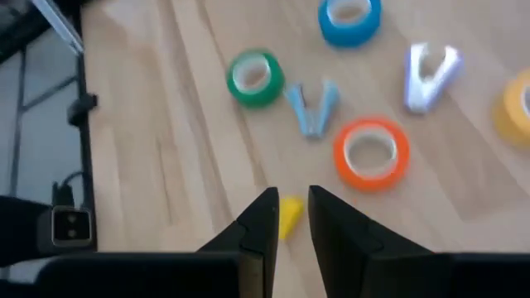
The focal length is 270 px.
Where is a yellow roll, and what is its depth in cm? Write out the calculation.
Location: (512, 106)
Edge pixels: (511, 81), (511, 143)
Size in pixels = 143 - 81 = 62 px
Actual size ~ 4.9 cm
Depth = focal length * actual size / size in pixels = 270 * 4.9 / 62 = 21.3 cm
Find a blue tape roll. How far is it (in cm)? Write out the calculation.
Location: (346, 33)
Edge pixels: (320, 23), (379, 23)
Size in pixels = 379 - 320 = 59 px
Actual size ~ 5.9 cm
Depth = focal length * actual size / size in pixels = 270 * 5.9 / 59 = 27.0 cm
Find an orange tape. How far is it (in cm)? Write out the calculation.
Location: (379, 181)
Edge pixels: (334, 154), (409, 154)
Size in pixels = 409 - 334 = 75 px
Actual size ~ 6.0 cm
Depth = focal length * actual size / size in pixels = 270 * 6.0 / 75 = 21.6 cm
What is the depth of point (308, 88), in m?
0.290
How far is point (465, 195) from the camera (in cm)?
21.3
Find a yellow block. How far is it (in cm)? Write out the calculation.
Location: (291, 203)
Edge pixels: (291, 196), (291, 230)
Size in pixels = 230 - 196 = 34 px
Actual size ~ 3.2 cm
Depth = focal length * actual size / size in pixels = 270 * 3.2 / 34 = 25.4 cm
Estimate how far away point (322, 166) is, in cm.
26.0
